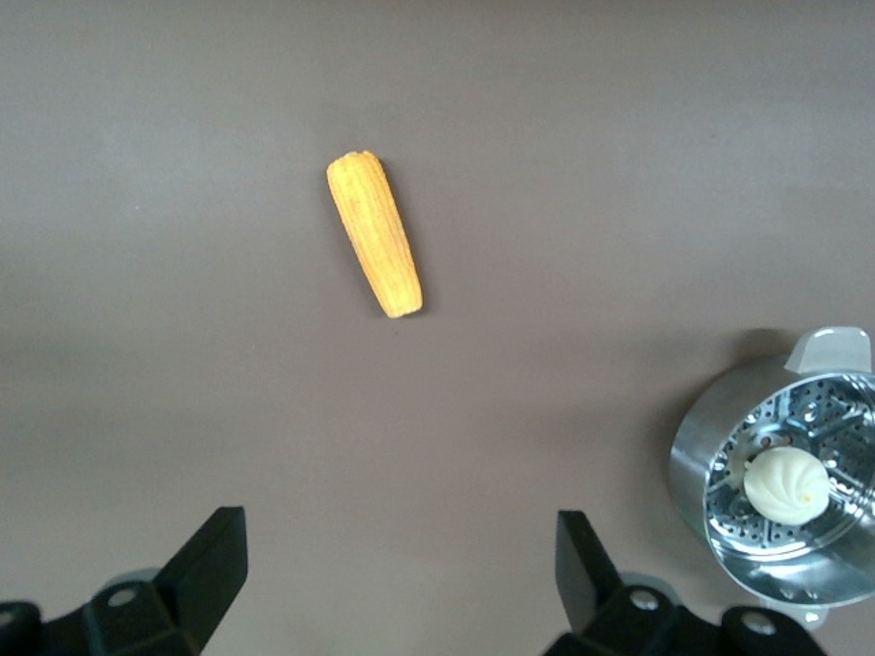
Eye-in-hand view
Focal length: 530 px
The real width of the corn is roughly 5.0 centimetres.
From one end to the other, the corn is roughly 15.4 centimetres.
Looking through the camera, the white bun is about 53.0 centimetres away.
